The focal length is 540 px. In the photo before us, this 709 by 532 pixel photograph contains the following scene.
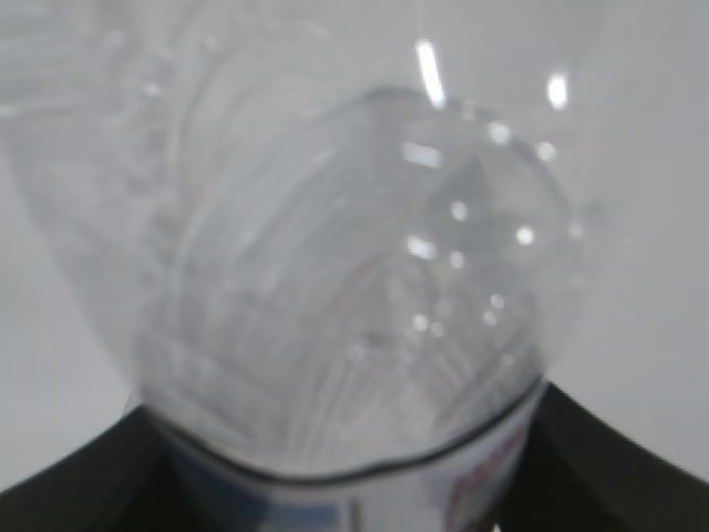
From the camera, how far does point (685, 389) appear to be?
279 mm

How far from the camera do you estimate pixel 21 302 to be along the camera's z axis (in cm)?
35.0

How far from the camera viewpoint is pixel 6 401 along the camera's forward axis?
348 millimetres

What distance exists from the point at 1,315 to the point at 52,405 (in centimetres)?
8.7

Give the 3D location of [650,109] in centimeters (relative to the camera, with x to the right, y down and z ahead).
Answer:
(16.4, -7.6, 30.5)

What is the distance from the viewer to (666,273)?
29.0 centimetres

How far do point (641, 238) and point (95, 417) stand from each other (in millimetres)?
411

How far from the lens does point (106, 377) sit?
0.439 m

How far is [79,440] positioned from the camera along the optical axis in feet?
1.389

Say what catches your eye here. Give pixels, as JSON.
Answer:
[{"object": "bottle", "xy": [355, 288]}]

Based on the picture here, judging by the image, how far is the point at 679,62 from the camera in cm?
30.4

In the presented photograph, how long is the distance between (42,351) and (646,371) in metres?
0.376

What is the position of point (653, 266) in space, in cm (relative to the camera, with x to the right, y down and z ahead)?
(15.8, 1.1, 29.3)

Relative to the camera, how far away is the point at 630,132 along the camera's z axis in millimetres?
305

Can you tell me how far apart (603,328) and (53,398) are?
14.38 inches
